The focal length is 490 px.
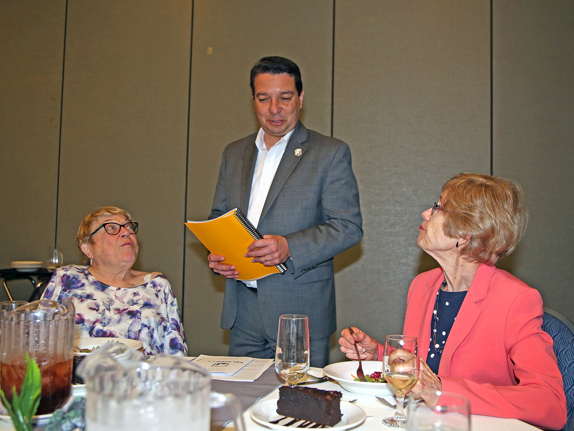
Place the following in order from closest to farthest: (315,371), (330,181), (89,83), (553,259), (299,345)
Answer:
(299,345) → (315,371) → (330,181) → (553,259) → (89,83)

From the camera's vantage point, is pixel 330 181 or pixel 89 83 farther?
pixel 89 83

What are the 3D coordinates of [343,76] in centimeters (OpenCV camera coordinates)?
(49, -122, 426)

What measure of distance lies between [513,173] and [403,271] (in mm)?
1200

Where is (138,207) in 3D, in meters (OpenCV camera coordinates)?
(-1.39, -0.07, 4.54)

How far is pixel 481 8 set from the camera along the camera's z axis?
4.04 meters

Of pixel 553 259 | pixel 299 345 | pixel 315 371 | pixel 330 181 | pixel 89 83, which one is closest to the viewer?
pixel 299 345

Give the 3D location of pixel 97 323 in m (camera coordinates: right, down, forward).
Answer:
(-0.84, 0.48, 2.15)

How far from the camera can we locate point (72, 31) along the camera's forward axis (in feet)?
15.7

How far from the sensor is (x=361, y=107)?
4.23 meters

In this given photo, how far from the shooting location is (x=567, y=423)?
1.32 meters

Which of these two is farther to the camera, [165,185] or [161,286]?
[165,185]

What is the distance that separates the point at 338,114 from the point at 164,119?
1637 mm

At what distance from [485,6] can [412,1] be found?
59 centimetres

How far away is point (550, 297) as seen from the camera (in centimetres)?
387

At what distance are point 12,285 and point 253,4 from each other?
351cm

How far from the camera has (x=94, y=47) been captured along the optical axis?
473 cm

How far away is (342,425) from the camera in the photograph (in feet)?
3.33

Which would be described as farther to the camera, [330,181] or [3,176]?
[3,176]

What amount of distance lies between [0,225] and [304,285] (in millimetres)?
3912

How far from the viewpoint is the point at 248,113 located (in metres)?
4.40

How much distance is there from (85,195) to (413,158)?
3.08 m

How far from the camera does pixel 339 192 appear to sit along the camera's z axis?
7.66 ft
